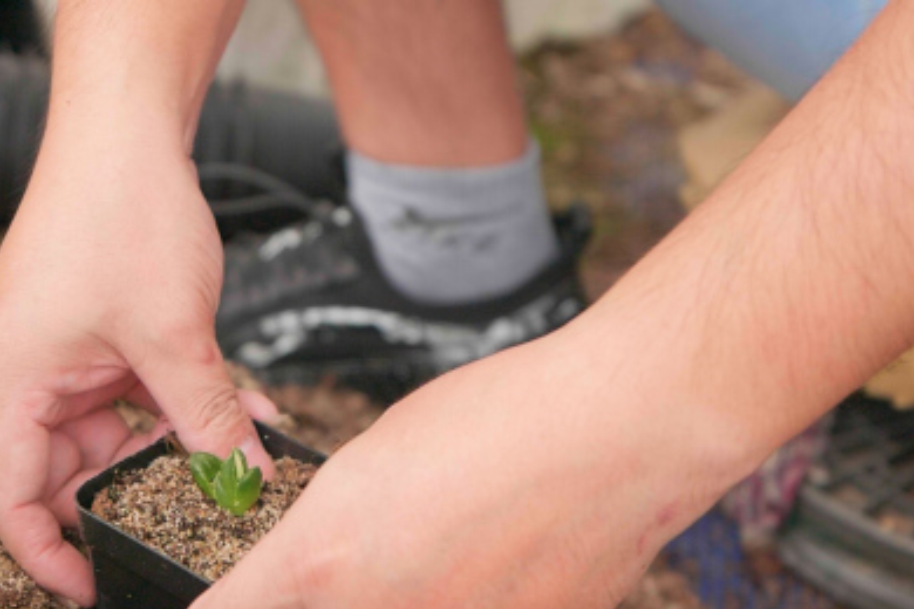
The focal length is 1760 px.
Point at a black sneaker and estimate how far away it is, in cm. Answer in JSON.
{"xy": [371, 319], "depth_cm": 86.3}
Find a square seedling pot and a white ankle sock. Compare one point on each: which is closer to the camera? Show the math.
Square seedling pot: pixel (158, 607), depth ≈ 57.9 cm
White ankle sock: pixel (455, 226), depth ≈ 84.5 cm
Depths: 57.9 < 84.5
Answer: square seedling pot
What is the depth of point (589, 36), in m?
1.185
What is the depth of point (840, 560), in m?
0.804
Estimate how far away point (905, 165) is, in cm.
51.5
